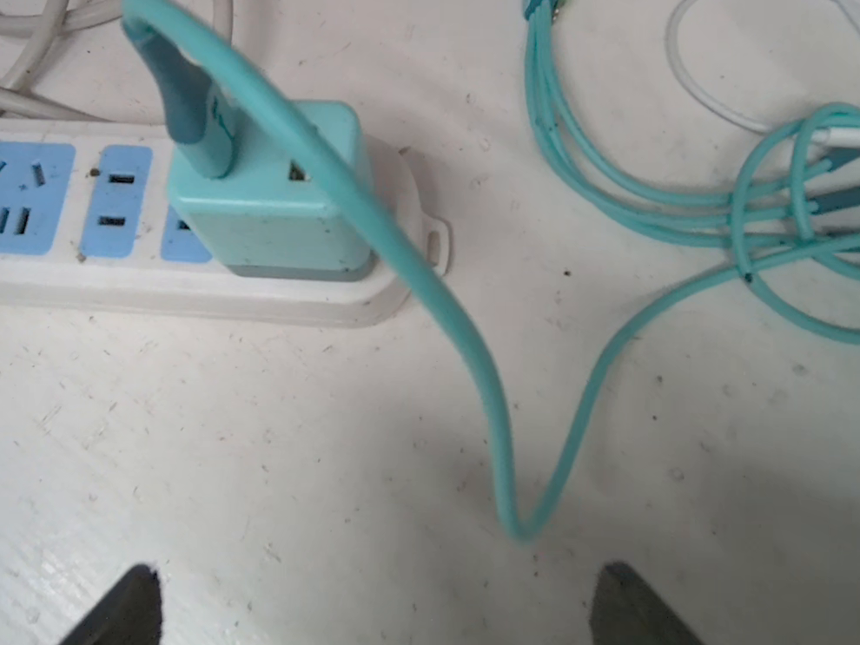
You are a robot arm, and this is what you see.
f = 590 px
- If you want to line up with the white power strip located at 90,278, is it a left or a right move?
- The answer is left.
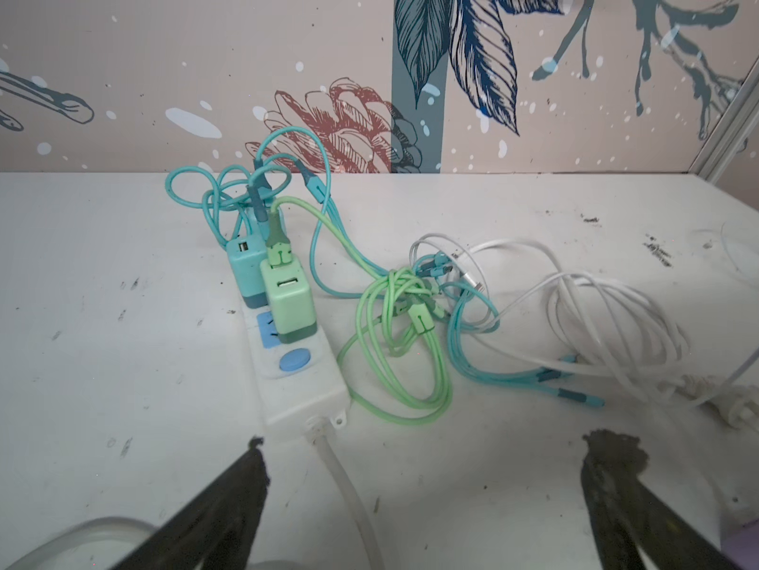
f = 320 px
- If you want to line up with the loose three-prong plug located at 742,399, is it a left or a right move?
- The answer is right.
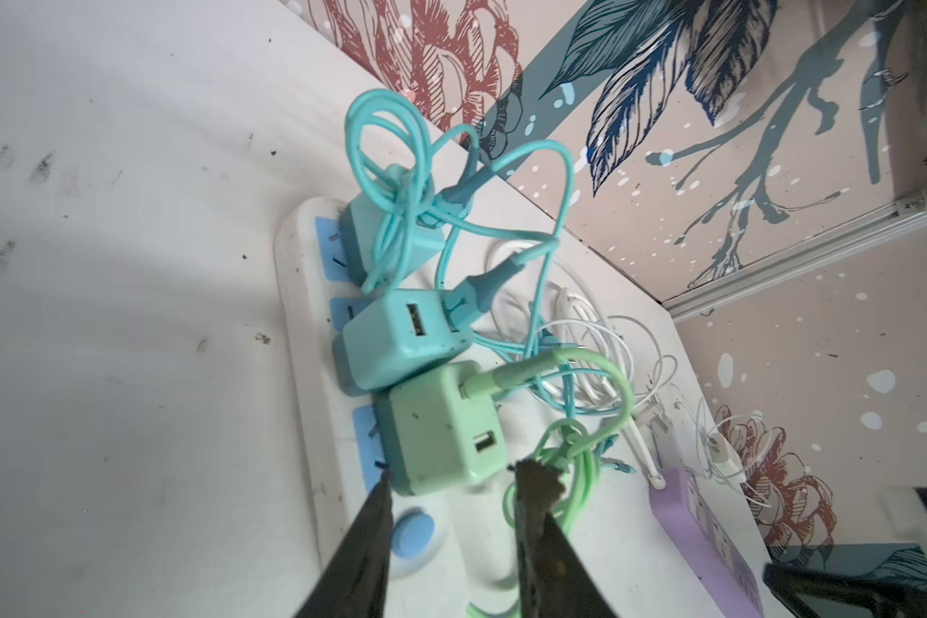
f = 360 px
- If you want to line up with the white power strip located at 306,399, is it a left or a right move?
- The answer is left.
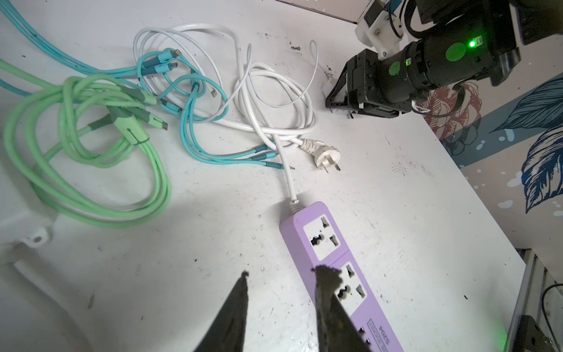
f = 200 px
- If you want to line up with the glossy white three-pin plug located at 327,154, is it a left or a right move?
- The answer is right.
